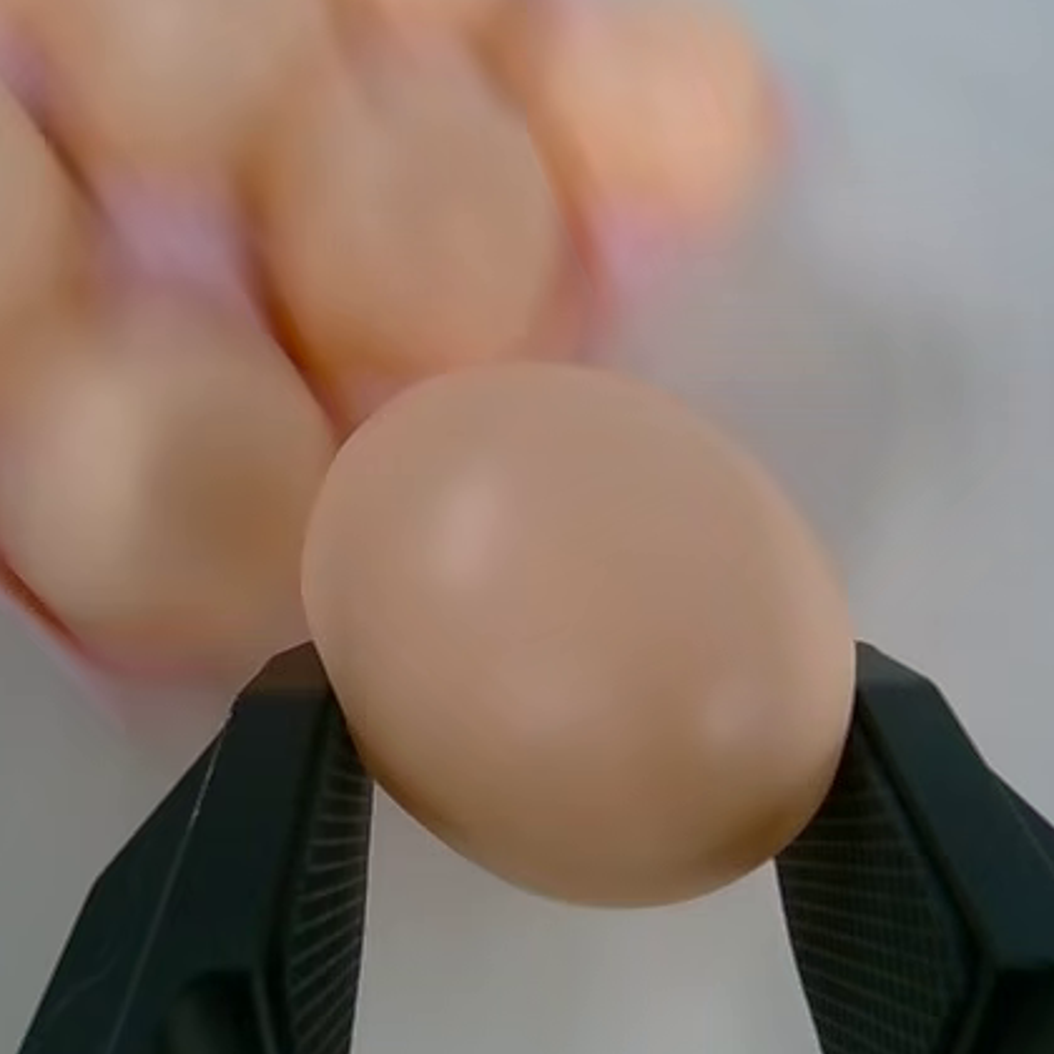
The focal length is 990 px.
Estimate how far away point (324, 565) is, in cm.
8.0
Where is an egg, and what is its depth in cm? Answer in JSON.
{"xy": [580, 623], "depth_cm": 7.0}
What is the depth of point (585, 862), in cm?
7.0
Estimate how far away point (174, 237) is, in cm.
12.8
